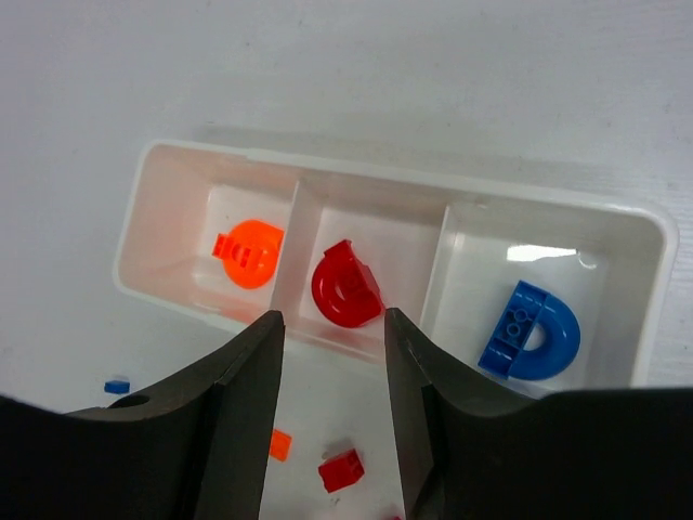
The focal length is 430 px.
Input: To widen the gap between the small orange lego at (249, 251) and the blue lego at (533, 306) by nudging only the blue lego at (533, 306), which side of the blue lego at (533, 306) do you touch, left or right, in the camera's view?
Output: left
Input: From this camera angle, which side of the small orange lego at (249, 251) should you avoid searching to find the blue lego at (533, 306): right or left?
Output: left
